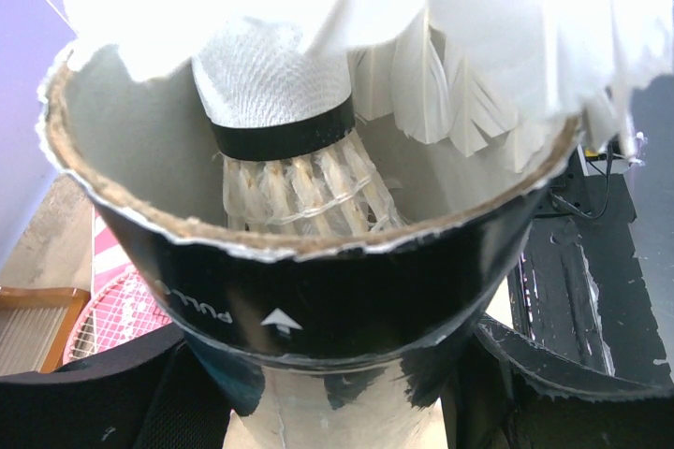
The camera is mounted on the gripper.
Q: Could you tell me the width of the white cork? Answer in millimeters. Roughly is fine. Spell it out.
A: Eighteen millimetres
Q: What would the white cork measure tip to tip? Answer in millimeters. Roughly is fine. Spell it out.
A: Thirty millimetres
